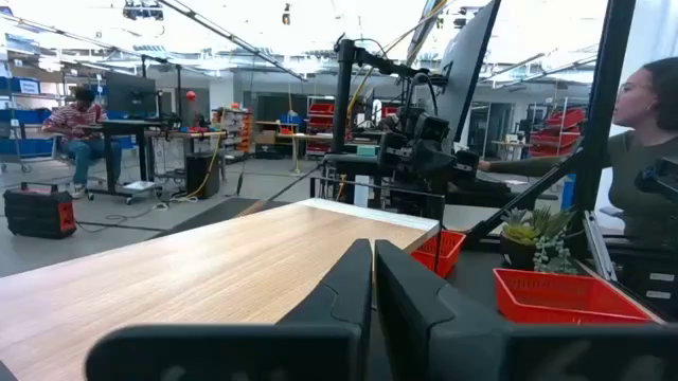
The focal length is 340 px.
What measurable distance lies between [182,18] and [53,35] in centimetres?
141.2

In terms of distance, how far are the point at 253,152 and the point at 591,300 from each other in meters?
4.19

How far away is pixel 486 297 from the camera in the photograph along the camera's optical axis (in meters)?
0.48

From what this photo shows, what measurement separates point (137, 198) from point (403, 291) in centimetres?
341.9

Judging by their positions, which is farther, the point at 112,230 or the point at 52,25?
the point at 52,25

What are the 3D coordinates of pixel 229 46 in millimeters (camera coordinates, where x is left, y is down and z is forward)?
(1320, -1731, 3992)

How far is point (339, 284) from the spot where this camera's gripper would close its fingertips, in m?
0.04

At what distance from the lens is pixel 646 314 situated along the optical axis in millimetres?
392

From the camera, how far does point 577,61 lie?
360.1 centimetres

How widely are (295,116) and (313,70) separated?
585mm

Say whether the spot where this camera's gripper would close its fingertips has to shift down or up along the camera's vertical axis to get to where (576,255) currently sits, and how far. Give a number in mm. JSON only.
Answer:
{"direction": "down", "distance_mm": 97}

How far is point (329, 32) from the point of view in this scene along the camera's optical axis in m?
3.88

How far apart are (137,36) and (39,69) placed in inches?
42.73

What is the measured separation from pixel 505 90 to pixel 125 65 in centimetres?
435.9

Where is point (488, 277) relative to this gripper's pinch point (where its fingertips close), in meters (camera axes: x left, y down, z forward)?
(-0.221, 0.113, 0.429)

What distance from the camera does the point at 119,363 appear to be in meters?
0.04

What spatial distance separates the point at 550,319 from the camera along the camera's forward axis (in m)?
0.42

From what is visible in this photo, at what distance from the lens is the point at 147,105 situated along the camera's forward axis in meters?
3.38

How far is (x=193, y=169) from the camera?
333.3cm

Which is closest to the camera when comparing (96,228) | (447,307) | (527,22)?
(447,307)

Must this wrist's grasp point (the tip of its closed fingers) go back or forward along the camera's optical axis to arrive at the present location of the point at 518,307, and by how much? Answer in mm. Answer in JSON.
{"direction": "forward", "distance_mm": 316}

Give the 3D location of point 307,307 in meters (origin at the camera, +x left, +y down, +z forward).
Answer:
(0.006, 0.021, 0.064)

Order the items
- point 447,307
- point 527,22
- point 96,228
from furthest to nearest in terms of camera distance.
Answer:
point 527,22 → point 96,228 → point 447,307

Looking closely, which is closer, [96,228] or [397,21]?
[96,228]

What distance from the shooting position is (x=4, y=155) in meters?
2.82

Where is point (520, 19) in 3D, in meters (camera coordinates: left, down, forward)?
(-1.861, -1.820, 3.543)

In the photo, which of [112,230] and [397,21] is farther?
[397,21]
